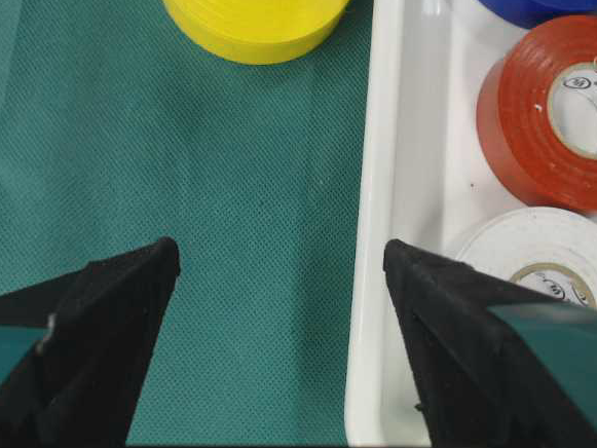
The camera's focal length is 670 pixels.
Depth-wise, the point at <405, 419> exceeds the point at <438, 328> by 0.113 m.
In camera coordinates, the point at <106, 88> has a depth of 0.242 m.
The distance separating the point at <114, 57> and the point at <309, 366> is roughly 0.132 m.
